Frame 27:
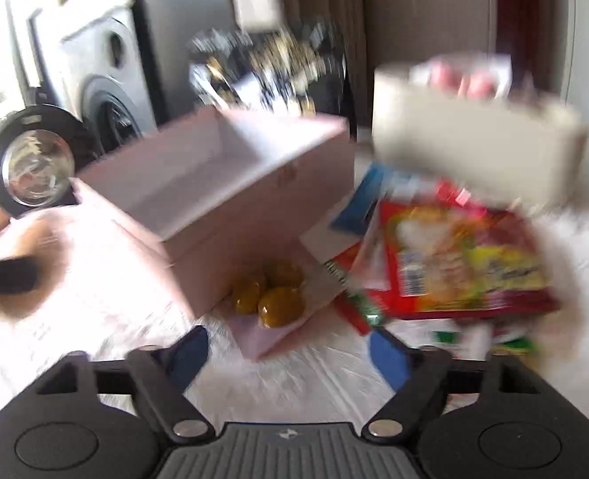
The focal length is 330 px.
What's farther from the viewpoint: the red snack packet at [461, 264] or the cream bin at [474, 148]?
cream bin

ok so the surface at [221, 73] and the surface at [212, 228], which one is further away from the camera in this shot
surface at [221, 73]

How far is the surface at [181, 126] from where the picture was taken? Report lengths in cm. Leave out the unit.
36.2

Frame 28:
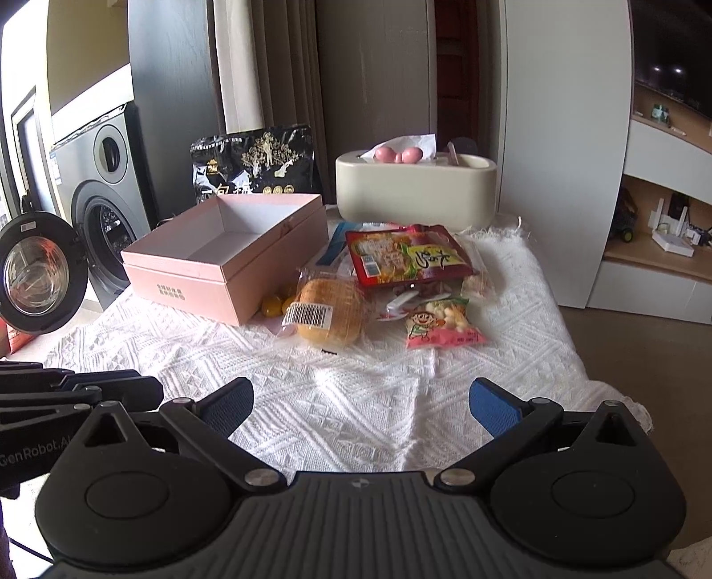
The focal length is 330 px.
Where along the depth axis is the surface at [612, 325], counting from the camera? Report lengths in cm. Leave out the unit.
103.1

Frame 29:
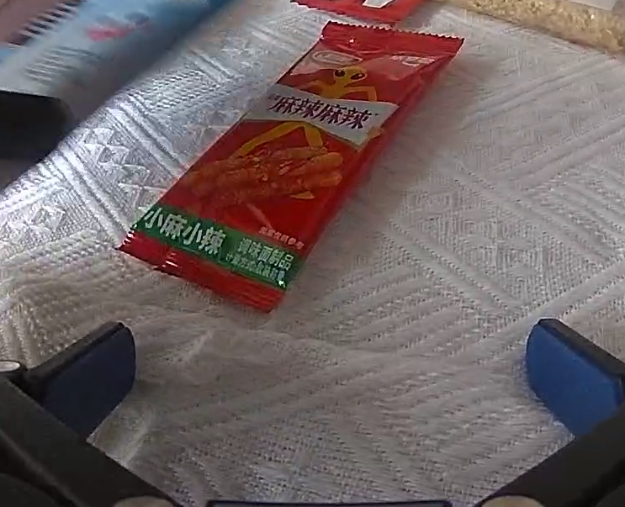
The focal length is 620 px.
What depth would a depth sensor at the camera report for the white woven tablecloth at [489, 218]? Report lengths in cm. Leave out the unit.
18.8

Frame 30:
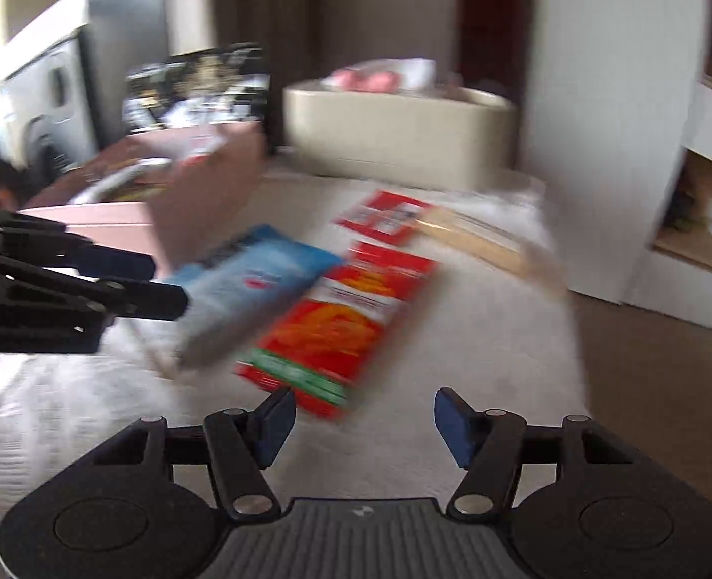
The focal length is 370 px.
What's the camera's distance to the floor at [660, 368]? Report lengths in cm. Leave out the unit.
81.9

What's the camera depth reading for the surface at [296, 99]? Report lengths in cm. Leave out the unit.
36.2

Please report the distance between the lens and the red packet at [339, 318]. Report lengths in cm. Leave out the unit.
22.0

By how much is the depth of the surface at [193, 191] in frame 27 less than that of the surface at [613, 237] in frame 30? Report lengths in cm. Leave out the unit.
53.5

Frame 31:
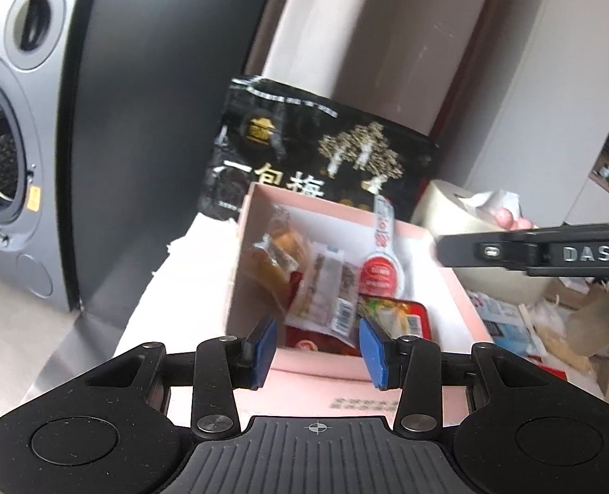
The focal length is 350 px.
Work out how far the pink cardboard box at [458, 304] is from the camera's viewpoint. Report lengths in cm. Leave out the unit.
28.0

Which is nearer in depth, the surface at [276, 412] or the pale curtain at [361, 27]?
surface at [276, 412]

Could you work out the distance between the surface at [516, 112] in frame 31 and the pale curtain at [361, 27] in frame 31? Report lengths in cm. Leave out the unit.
74.0

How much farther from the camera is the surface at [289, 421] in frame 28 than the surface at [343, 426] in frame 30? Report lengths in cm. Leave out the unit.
4.0

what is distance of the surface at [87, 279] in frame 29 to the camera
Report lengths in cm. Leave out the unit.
19.4

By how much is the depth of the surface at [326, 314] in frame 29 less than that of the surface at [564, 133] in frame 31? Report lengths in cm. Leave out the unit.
66.4

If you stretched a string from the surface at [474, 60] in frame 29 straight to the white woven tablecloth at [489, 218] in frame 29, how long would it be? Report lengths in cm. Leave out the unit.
8.9

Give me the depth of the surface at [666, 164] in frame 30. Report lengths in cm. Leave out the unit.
69.1

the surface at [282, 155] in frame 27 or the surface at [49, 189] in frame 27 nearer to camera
surface at [282, 155] in frame 27

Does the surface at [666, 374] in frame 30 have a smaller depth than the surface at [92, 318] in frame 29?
No

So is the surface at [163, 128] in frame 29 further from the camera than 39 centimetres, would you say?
No

